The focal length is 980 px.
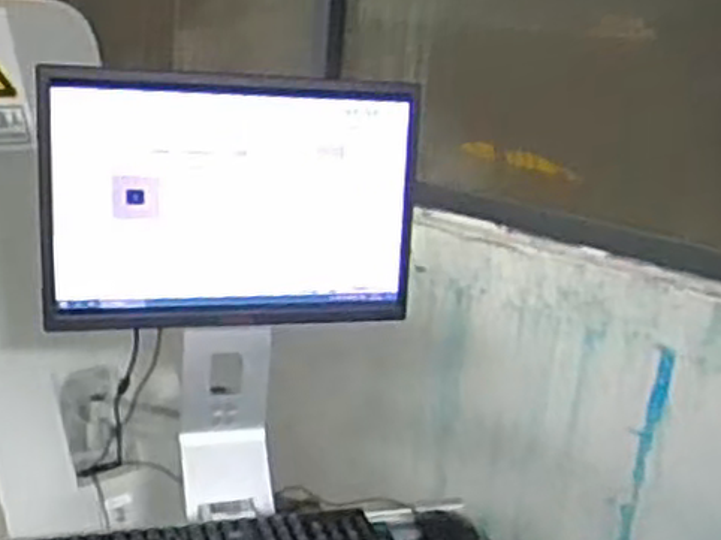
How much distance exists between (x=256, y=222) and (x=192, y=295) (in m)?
0.115

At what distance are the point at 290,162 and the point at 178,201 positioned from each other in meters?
0.141

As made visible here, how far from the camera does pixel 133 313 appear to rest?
1135mm

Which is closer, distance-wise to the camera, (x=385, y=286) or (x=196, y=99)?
(x=196, y=99)

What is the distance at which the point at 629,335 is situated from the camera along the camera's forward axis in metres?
1.670

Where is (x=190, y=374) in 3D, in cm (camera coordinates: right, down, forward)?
(-21.2, 13.1, 121.5)

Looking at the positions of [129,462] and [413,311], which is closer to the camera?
[129,462]

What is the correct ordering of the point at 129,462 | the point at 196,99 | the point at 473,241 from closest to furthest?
the point at 196,99 → the point at 129,462 → the point at 473,241

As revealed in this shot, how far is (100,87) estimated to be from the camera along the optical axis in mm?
1055

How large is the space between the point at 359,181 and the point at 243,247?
0.525 feet

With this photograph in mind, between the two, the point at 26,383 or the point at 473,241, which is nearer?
the point at 26,383

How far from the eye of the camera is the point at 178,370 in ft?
3.951

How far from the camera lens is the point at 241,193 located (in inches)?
45.01

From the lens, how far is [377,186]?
46.46 inches

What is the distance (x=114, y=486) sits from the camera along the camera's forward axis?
1.325 metres

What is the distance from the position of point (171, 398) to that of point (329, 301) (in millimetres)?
235

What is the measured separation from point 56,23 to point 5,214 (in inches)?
11.37

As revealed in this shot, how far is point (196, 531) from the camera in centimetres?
111.1

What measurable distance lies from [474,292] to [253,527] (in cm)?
86.0

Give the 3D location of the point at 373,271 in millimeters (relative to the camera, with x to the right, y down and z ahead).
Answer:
(16, 2, 1214)

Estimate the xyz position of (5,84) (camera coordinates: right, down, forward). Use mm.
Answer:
(-478, -249, 1327)

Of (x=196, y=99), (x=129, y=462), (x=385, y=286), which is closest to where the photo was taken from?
(x=196, y=99)

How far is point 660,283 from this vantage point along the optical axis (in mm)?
1625
